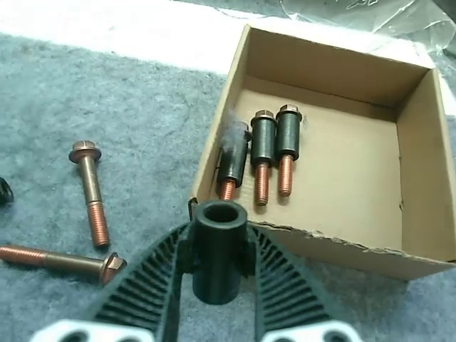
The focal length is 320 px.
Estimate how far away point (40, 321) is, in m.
0.180
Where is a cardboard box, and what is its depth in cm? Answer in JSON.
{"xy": [369, 206], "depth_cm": 23.8}
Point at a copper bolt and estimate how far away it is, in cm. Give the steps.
Location: (84, 154)
Opposite edges: (83, 141), (93, 243)
Size in pixels = sqrt((93 - 83)^2 + (243 - 141)^2) = 102 px
Actual size ≈ 7.0 cm
Depth = focal length * actual size / size in pixels = 320 * 7.0 / 102 = 22.0 cm
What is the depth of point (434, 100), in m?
0.232
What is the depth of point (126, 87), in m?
0.268
